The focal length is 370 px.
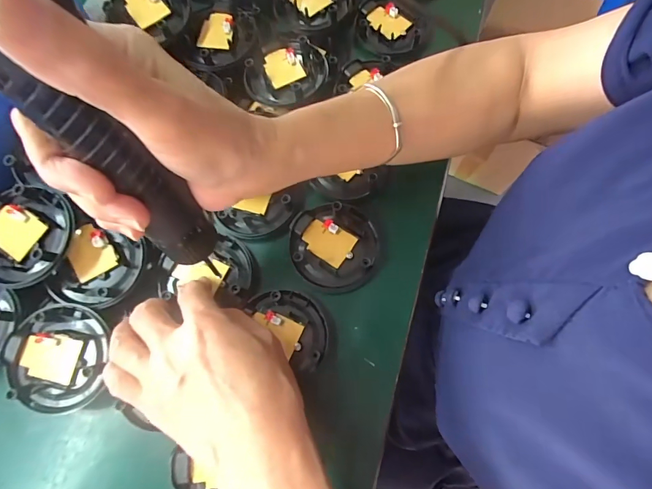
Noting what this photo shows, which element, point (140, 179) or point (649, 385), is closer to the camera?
point (649, 385)

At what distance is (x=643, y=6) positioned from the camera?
0.193m

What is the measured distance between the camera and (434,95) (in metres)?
0.236

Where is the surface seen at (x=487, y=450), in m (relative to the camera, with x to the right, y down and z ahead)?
(0.086, 0.109, 0.192)

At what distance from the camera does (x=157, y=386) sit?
201 mm

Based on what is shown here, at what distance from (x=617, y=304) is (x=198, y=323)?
0.194m

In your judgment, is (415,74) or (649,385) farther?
(415,74)

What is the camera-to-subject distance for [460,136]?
10.20 inches

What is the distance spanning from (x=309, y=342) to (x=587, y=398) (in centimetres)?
17.1

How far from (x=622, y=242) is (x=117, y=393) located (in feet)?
0.885

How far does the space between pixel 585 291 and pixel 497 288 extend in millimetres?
50

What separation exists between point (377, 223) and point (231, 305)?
131 mm

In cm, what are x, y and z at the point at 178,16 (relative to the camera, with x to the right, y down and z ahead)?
(-12.7, -19.7, 32.1)

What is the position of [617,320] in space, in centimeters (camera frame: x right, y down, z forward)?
(11.5, 3.0, 14.2)

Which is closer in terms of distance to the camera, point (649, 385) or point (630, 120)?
point (649, 385)

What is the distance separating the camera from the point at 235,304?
281 millimetres

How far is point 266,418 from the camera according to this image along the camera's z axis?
0.179 m

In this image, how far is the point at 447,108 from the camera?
242 mm

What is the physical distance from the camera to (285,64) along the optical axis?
1.067 feet

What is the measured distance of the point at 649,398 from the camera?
127 millimetres

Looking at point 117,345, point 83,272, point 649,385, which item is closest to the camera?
point 649,385

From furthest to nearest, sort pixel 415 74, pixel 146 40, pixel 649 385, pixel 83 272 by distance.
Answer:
pixel 83 272 → pixel 415 74 → pixel 146 40 → pixel 649 385

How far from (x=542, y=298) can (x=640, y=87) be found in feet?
0.415
